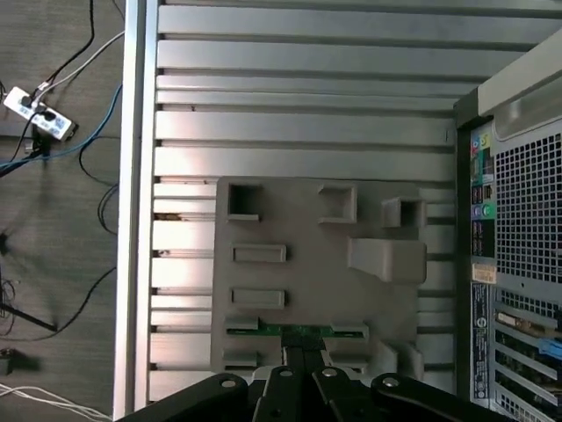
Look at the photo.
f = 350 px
Input: Could you work out the distance between the grey holder block at x=308, y=238 and the power strip at x=39, y=119? (in cm) Roughly is fine. Don't use digits.
Output: One hundred twenty-one centimetres.
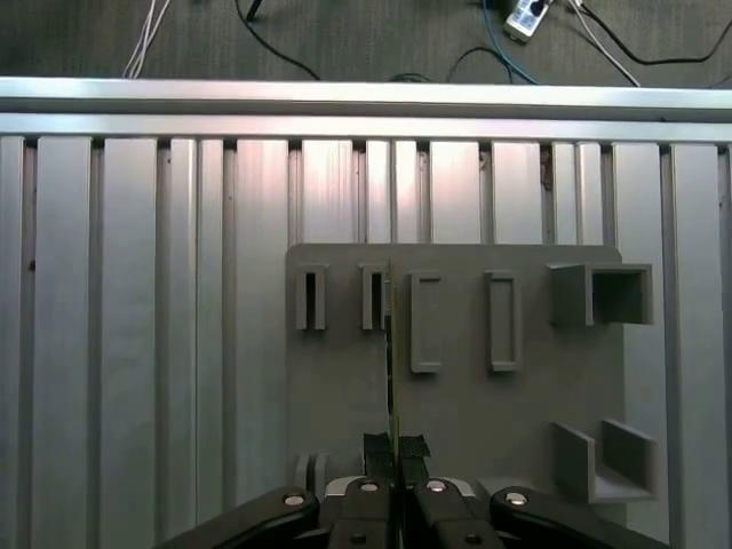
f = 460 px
Input: Could you work out the distance between point x=311, y=244 and the slatted aluminium table at x=137, y=286? (in cm) Roughly is fine. Don't use digits.
Output: Eleven centimetres.
